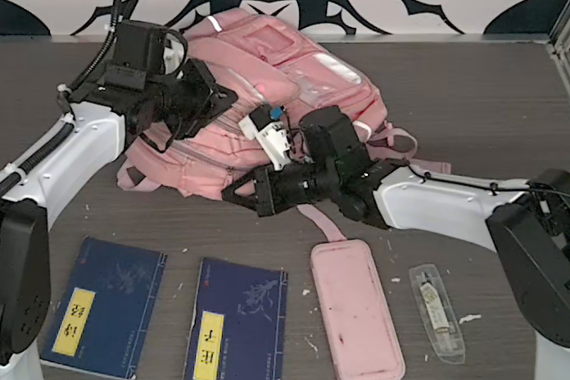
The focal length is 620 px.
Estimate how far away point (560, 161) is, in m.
1.05
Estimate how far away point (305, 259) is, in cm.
93.5
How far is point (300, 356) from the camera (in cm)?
85.8
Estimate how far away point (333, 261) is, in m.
0.92
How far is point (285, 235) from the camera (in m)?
0.97
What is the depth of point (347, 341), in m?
0.84
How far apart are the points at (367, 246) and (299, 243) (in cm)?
10.4
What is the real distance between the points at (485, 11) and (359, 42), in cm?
25.7
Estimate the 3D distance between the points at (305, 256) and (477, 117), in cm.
43.7
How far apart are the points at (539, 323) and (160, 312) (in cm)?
52.7
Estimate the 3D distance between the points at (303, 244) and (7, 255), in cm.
55.7
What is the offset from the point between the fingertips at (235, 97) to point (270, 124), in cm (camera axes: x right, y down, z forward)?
4.9, 3.9, -6.1
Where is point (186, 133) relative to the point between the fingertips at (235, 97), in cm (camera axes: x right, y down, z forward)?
-6.6, 5.0, -6.4
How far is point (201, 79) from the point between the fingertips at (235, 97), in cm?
10.8
